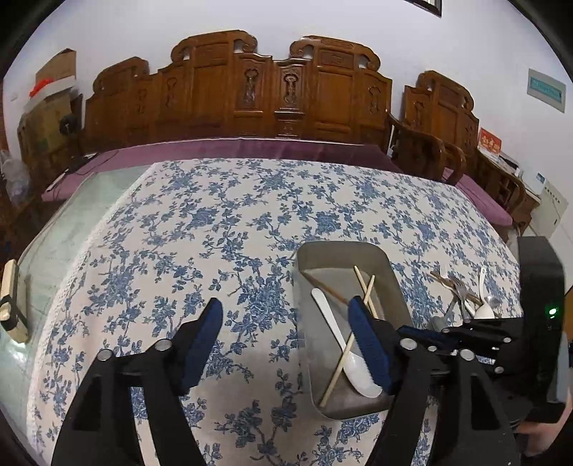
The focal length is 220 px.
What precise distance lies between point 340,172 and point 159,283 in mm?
504

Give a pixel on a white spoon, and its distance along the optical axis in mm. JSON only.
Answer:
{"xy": [358, 369], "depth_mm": 201}

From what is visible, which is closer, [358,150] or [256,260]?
[256,260]

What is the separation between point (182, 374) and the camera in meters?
0.07

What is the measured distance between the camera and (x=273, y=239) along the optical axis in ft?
1.17

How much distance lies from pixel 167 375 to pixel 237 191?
0.43 meters

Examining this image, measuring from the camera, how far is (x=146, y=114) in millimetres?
991

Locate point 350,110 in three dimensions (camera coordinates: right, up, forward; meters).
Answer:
(0.363, 0.754, 1.046)

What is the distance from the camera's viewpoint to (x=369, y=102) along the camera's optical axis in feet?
3.33

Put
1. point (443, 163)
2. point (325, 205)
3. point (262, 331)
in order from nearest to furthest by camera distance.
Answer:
point (262, 331), point (325, 205), point (443, 163)

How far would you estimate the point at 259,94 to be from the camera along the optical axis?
1.00 meters

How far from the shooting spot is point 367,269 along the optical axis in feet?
1.00

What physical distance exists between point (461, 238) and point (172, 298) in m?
0.60

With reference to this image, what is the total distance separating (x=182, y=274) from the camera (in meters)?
0.29

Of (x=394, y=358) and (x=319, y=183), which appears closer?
(x=394, y=358)

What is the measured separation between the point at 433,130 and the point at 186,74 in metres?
1.57

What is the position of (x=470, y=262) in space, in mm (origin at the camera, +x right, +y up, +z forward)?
(393, -41, 348)

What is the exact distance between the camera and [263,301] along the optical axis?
273mm
